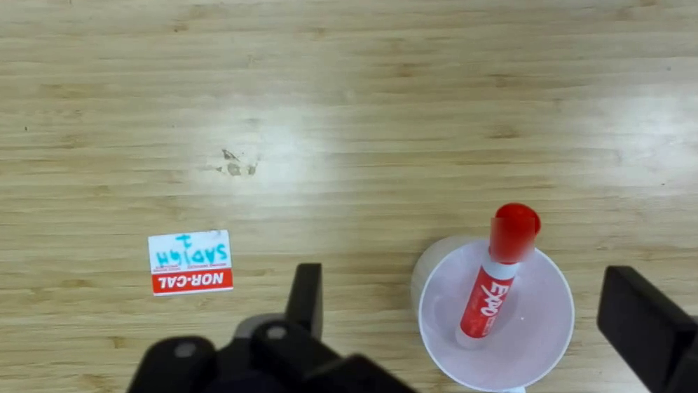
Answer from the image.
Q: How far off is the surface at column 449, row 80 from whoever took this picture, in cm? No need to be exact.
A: About 33 cm
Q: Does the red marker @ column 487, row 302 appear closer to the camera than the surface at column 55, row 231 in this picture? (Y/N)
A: Y
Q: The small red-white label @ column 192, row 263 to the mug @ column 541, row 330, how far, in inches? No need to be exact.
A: About 8 in
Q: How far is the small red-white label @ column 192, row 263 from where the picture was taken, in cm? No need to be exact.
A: About 33 cm
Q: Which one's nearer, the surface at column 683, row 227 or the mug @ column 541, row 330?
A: The mug @ column 541, row 330
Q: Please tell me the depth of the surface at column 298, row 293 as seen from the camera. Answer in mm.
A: About 135 mm
